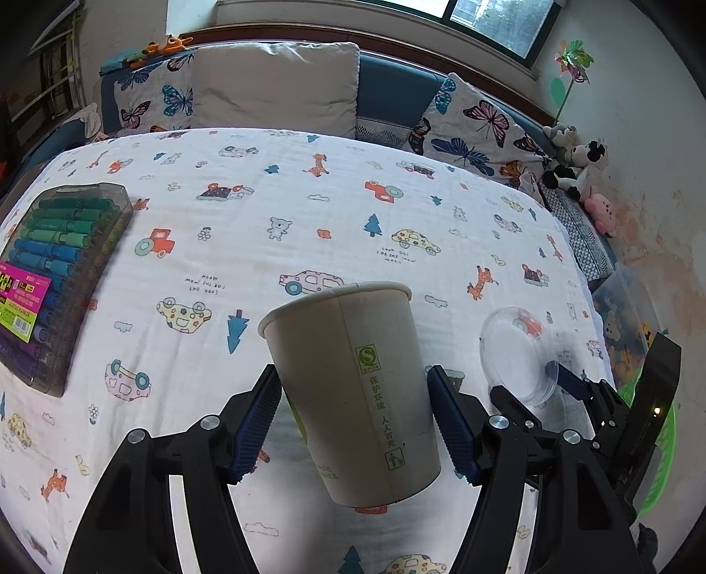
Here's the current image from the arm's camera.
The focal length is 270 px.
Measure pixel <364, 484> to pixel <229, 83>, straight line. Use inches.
40.7 inches
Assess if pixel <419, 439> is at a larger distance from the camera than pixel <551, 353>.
no
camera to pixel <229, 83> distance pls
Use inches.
24.2 inches
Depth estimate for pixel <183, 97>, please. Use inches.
24.7 inches
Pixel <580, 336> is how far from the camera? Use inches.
10.2 inches
